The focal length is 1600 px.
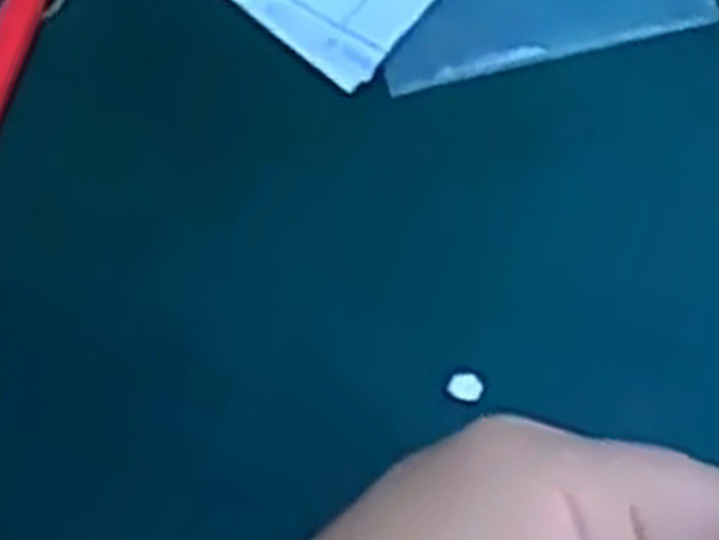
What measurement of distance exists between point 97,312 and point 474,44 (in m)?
0.106

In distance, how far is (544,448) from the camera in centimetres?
26.0

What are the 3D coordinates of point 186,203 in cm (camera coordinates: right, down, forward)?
(-4.0, -1.5, 36.7)

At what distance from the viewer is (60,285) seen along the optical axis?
0.360 meters

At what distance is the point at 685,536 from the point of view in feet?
0.862

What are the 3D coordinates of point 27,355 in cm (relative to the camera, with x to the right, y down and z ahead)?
(-7.3, 1.9, 35.5)

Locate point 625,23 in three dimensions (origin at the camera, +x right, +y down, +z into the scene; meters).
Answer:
(0.062, -0.058, 0.370)

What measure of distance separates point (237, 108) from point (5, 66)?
55 mm

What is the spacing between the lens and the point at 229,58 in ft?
1.233

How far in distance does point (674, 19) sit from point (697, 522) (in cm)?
14.7

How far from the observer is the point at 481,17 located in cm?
37.2

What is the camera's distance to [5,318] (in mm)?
355

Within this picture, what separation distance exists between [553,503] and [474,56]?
0.143 meters

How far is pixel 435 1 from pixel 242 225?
2.75 inches

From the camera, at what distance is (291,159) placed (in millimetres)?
369

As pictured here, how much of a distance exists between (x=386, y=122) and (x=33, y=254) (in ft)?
0.279

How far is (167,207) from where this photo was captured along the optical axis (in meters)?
0.367

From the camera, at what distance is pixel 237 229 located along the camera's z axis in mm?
367
